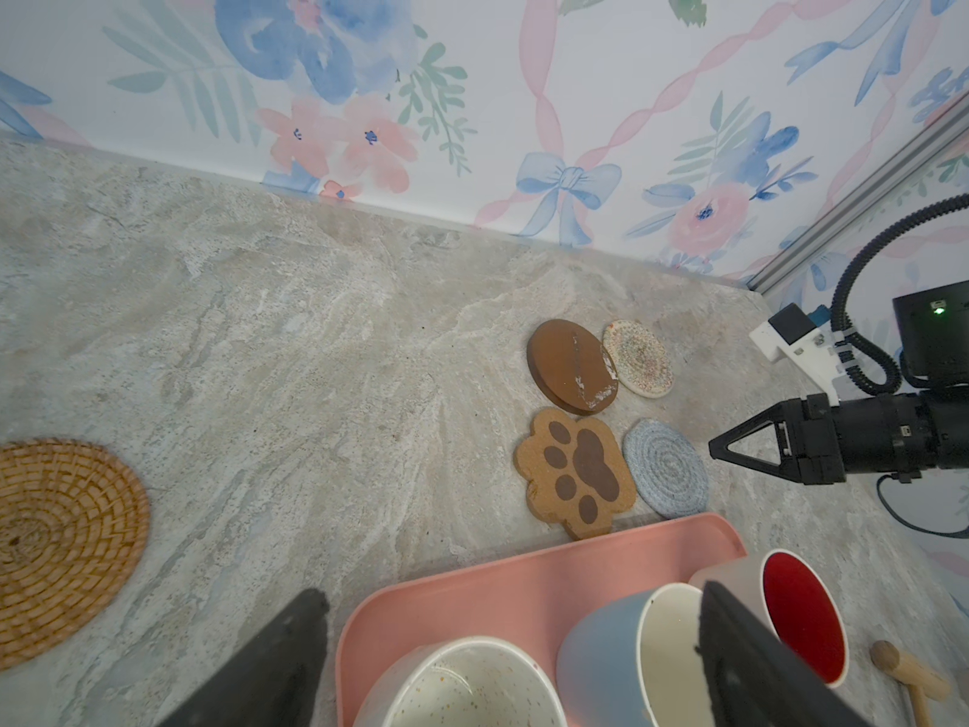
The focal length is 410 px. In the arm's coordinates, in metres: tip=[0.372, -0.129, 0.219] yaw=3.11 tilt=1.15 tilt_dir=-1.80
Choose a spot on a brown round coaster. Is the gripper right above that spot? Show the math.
Brown round coaster: at (570, 363)
Where the gripper would land: (372, 661)
Offset right in the image ≈ 0.153 m
Offset up in the image ≈ 0.246 m
Image right, in the arm's axes = (cos(yaw), sin(yaw)) = (cos(3.11), sin(3.11)) = (-1.000, 0.032)
Image up, in the arm's axes = (-sin(yaw), cos(yaw)) = (-0.032, -1.000)
Move = offset right × image right + offset up × image up = 0.153 × (-1.000, 0.032) + 0.246 × (-0.032, -1.000) = (-0.161, -0.241) m
Target = tip + move = (0.372, -0.129) + (-0.161, -0.241) = (0.211, -0.370) m
Distance to move = √((-0.161)² + (-0.241)²) = 0.290 m
Lined up (within 0.02 m)? 0.290 ≥ 0.02, so no
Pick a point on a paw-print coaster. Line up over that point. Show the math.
Paw-print coaster: at (570, 462)
Where the gripper would land: (372, 661)
Offset right in the image ≈ 0.146 m
Offset up in the image ≈ 0.143 m
Image right, in the arm's axes = (cos(yaw), sin(yaw)) = (cos(3.11), sin(3.11)) = (-1.000, 0.032)
Image up, in the arm's axes = (-sin(yaw), cos(yaw)) = (-0.032, -1.000)
Move = offset right × image right + offset up × image up = 0.146 × (-1.000, 0.032) + 0.143 × (-0.032, -1.000) = (-0.151, -0.138) m
Target = tip + move = (0.372, -0.129) + (-0.151, -0.138) = (0.221, -0.267) m
Distance to move = √((-0.151)² + (-0.138)²) = 0.205 m
Lined up to begin with (within 0.02 m)? 0.205 ≥ 0.02, so no
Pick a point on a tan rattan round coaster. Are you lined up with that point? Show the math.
Tan rattan round coaster: at (38, 508)
Where the gripper would land: (372, 661)
Offset right in the image ≈ -0.183 m
Offset up in the image ≈ 0.059 m
Image right, in the arm's axes = (cos(yaw), sin(yaw)) = (cos(3.11), sin(3.11)) = (-1.000, 0.032)
Image up, in the arm's axes = (-sin(yaw), cos(yaw)) = (-0.032, -1.000)
Move = offset right × image right + offset up × image up = -0.183 × (-1.000, 0.032) + 0.059 × (-0.032, -1.000) = (0.181, -0.065) m
Target = tip + move = (0.372, -0.129) + (0.181, -0.065) = (0.553, -0.194) m
Distance to move = √(0.181² + (-0.065)²) = 0.192 m
Lined up (within 0.02 m)? 0.192 ≥ 0.02, so no
